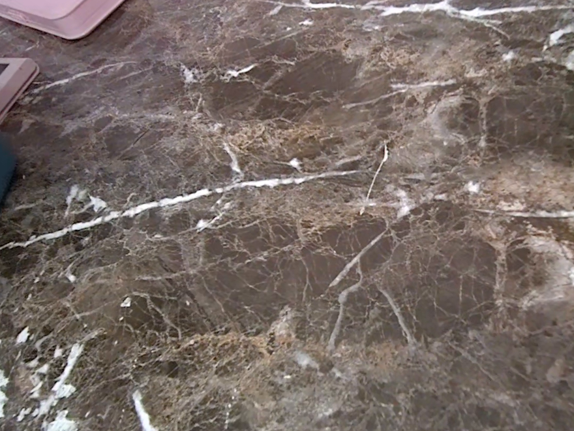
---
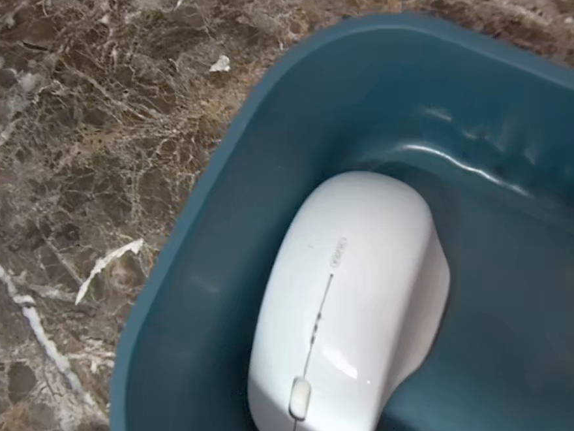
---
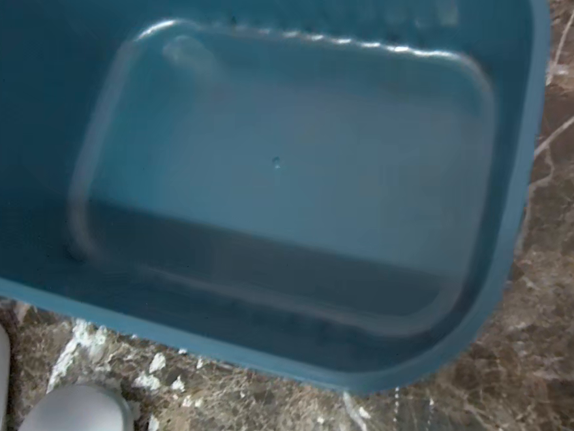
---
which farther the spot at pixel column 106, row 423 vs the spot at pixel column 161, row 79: The spot at pixel column 161, row 79
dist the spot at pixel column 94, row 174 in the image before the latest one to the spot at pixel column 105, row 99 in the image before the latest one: 38 mm
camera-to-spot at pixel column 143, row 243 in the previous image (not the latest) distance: 242 mm
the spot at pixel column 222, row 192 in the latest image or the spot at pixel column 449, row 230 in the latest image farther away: The spot at pixel column 222, row 192 in the latest image
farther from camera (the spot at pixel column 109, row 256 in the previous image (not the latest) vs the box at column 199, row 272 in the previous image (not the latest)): The spot at pixel column 109, row 256 in the previous image (not the latest)
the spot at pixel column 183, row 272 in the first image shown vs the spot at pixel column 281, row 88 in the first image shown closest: The spot at pixel column 183, row 272 in the first image shown
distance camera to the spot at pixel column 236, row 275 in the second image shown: 170 mm
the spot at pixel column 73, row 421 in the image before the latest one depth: 234 mm
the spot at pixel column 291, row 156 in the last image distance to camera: 238 mm
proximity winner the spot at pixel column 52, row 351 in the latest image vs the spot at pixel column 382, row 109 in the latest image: The spot at pixel column 382, row 109 in the latest image
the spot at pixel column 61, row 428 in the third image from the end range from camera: 283 mm
